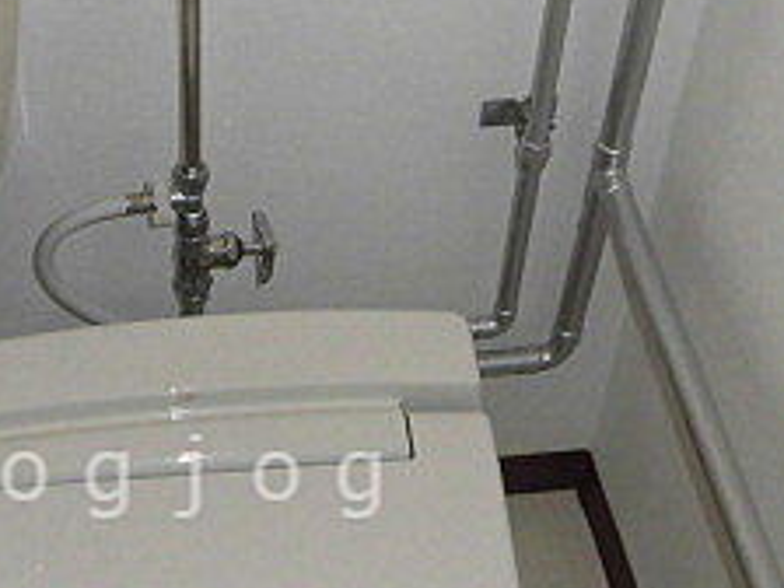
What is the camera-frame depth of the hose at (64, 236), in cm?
121.6
